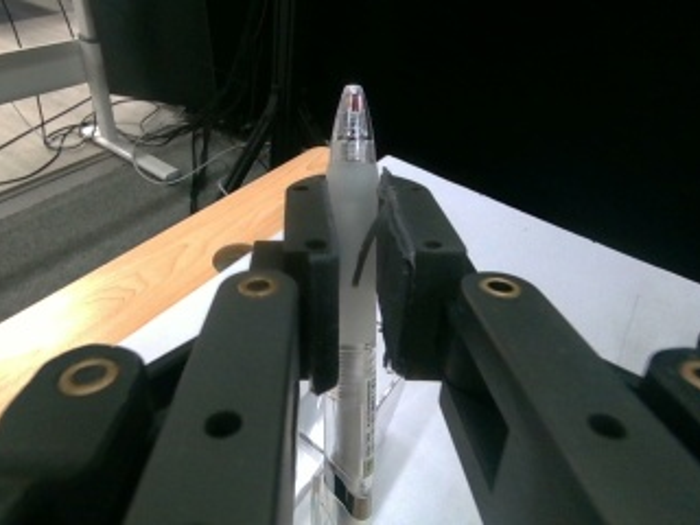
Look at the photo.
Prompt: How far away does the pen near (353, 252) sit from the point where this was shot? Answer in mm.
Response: Maybe 102 millimetres.

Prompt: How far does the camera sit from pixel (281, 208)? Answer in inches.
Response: Around 20.2 inches.

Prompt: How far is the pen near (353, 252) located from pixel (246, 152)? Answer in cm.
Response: Around 147.3 centimetres, point to point.

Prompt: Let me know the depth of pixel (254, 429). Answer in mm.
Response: The camera is 54 millimetres from pixel (254, 429).

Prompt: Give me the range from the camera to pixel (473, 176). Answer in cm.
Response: Somewhere near 119.2 centimetres.

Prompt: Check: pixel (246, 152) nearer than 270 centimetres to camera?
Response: yep

